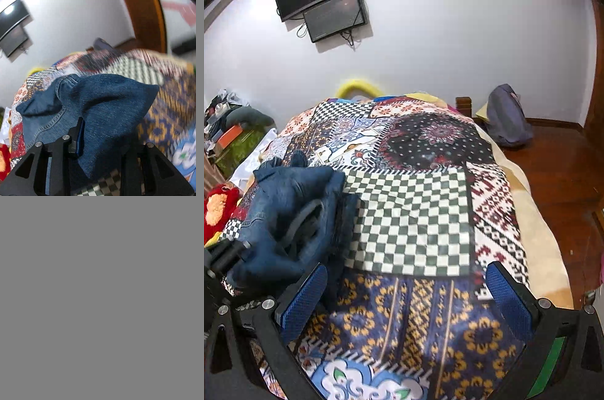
In this picture, how far from the camera is the blue denim garment at (95,102)?
[A] 0.104 meters [B] 0.841 meters [C] 0.418 meters [D] 0.208 meters
A

From the camera, how far is the surface at (143,65)?
[A] 0.266 meters [B] 0.033 meters [C] 0.133 meters [D] 0.066 meters
A

Please tell me the depth of the surface at (46,74) as seen from the camera.
[A] 0.506 meters [B] 1.051 meters
A

